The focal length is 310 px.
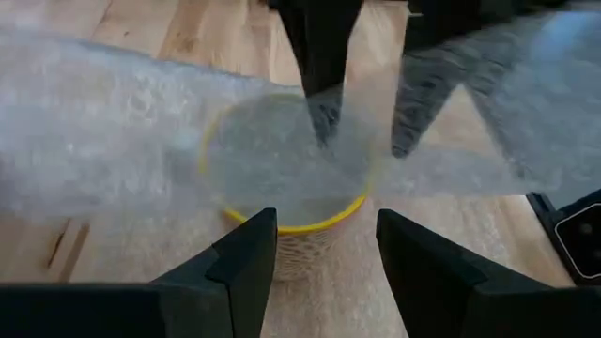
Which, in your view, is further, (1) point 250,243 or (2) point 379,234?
(2) point 379,234

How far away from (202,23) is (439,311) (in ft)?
1.457

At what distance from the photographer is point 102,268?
0.209m

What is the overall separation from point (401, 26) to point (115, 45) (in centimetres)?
38.4

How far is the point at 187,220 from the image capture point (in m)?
0.235

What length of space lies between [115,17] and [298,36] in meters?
0.395

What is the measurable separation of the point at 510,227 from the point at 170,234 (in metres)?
0.274

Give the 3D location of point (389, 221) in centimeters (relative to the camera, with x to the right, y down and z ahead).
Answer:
(2.7, 1.5, 9.6)

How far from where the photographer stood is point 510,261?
23.3cm

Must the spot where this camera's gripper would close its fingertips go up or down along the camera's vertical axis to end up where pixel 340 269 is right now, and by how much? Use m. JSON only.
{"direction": "down", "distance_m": 0.052}

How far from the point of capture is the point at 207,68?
1.142 feet

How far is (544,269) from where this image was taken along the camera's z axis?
0.758 ft

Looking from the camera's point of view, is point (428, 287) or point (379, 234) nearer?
point (428, 287)

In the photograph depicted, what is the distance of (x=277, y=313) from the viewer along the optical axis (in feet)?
0.655

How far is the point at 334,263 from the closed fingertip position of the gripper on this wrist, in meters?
0.123

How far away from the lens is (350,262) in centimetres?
22.4

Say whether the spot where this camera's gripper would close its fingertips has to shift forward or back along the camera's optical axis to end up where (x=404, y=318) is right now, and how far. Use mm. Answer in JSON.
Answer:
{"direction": "back", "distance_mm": 23}

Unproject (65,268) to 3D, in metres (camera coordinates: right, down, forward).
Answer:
(-0.163, 0.066, 0.206)

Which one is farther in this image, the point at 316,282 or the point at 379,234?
the point at 316,282

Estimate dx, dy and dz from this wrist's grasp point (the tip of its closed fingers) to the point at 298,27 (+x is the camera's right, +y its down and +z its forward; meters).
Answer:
(-0.012, -0.083, 0.025)

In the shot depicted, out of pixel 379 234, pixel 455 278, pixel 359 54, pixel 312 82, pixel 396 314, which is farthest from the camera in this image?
pixel 359 54

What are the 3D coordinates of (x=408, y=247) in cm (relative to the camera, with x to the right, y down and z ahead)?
(2.9, 2.0, 8.2)

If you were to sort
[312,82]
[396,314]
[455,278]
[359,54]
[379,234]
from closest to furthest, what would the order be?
[455,278], [379,234], [312,82], [396,314], [359,54]

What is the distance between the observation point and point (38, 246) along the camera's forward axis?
214 mm

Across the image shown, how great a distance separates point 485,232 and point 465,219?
1.8 cm

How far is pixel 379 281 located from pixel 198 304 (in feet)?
0.649

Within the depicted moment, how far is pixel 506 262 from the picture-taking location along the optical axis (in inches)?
9.16
